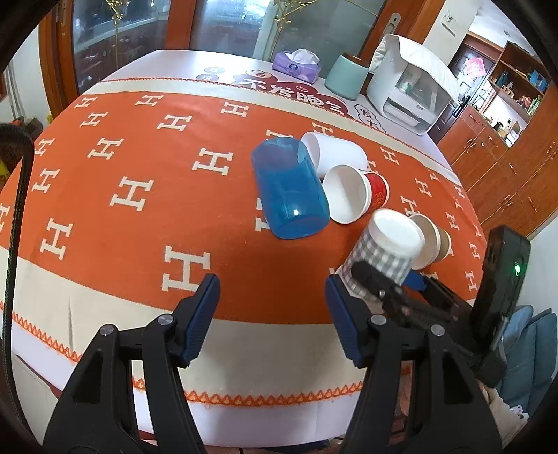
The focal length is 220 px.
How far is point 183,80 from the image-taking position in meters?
0.385

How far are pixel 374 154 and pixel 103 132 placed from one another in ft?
1.708

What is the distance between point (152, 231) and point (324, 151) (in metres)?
0.226

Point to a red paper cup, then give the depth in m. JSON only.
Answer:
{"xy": [356, 196], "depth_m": 0.242}

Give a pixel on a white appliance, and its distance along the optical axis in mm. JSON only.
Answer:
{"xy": [412, 91], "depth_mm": 495}

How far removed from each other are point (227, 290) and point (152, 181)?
160 millimetres

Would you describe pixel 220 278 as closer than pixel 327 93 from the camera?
Yes

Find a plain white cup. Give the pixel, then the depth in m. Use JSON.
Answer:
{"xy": [335, 154], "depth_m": 0.269}

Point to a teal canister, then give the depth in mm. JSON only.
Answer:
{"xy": [347, 79], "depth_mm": 516}

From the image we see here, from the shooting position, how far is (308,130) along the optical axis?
38.0cm

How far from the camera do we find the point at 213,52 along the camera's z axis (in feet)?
1.905

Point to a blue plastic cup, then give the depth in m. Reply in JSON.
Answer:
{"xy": [289, 189], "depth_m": 0.209}

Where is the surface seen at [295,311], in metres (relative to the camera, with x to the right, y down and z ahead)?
(0.022, 0.090, 0.198)

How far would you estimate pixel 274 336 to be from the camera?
0.179 metres

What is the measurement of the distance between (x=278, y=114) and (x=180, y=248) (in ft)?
1.039

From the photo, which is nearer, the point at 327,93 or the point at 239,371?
the point at 239,371

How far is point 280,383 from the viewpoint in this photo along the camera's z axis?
15.4cm

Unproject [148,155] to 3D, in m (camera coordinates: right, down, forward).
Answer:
(-0.171, -0.087, 0.249)

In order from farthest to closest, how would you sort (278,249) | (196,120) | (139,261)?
(196,120)
(278,249)
(139,261)

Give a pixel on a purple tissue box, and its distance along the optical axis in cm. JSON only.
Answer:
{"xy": [296, 65], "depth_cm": 51.4}

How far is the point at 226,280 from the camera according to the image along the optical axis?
7.75 inches

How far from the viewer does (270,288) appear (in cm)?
20.4

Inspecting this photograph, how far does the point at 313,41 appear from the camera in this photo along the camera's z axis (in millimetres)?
566
